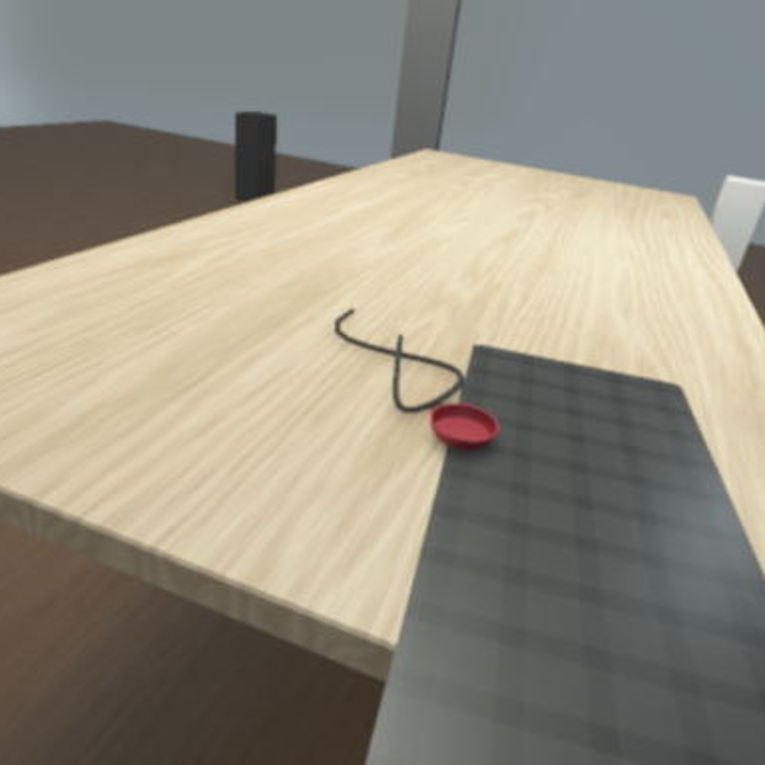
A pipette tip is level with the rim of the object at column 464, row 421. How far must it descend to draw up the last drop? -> 0.01 meters
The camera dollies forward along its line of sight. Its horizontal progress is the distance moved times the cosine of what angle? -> 28°
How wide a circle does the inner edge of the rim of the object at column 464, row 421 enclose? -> 0.05 meters
